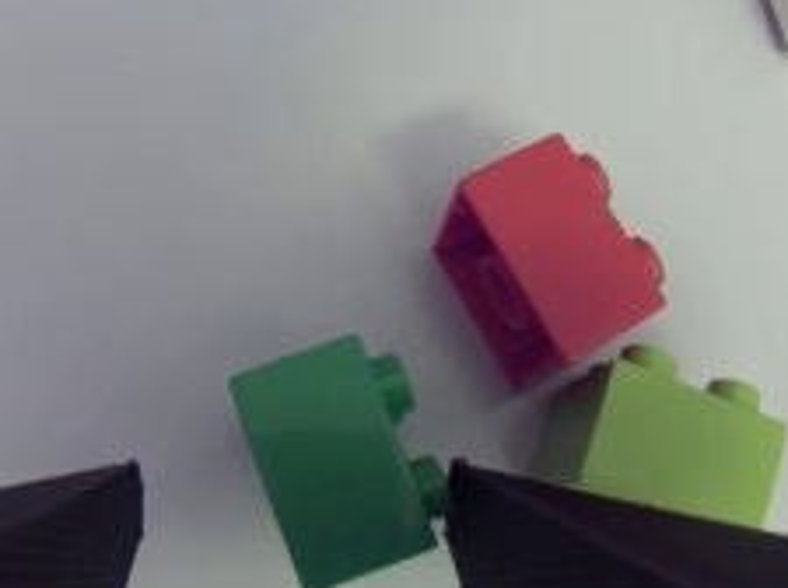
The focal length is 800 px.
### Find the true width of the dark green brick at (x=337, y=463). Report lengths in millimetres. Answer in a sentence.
The dark green brick at (x=337, y=463) is roughly 21 millimetres across.

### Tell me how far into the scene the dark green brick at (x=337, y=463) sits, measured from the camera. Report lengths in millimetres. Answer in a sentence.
Measured from the camera, the dark green brick at (x=337, y=463) is 115 millimetres away.

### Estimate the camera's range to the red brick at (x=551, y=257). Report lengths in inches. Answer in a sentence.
Seen from the camera, the red brick at (x=551, y=257) lies at a depth of 4.4 inches.

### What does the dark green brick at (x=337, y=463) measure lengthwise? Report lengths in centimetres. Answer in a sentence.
The longest measurement of the dark green brick at (x=337, y=463) is around 3.4 centimetres.

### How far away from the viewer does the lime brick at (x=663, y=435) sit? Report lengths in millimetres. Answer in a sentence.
The z-distance from the camera to the lime brick at (x=663, y=435) is 103 millimetres.

